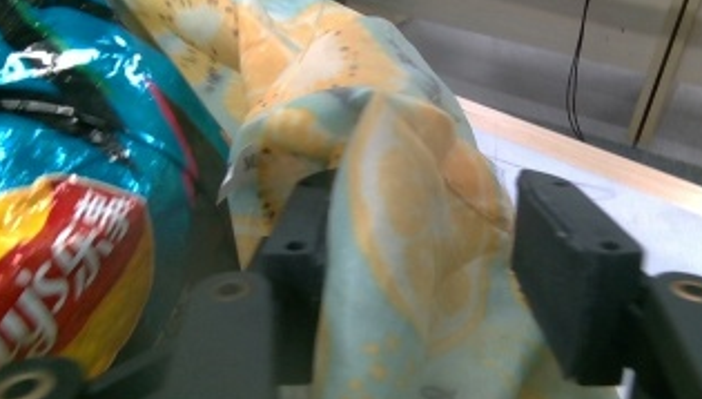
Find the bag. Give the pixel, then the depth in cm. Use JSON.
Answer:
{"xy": [406, 179], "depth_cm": 8.2}

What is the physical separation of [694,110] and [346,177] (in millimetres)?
1764

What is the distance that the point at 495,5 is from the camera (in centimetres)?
142.2

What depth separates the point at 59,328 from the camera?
0.289ft

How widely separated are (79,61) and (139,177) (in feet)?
0.096

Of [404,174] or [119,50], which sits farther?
[119,50]

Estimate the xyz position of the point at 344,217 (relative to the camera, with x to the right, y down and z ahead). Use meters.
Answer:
(-0.001, 0.003, 0.079)

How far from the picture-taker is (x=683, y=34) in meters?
1.163

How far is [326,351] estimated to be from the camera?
72mm

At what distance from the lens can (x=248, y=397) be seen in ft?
0.162

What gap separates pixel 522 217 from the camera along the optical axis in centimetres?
9.2

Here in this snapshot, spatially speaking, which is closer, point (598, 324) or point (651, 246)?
point (598, 324)

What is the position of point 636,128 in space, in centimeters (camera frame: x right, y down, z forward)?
(85.9, -21.4, 138.3)

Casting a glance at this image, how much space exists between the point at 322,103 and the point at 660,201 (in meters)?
0.325

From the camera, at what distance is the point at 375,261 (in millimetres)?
75

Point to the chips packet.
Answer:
[25,188]

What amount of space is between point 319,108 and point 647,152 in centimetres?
158.0

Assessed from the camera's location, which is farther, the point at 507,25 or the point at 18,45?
the point at 507,25

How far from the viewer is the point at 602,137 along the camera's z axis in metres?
1.445
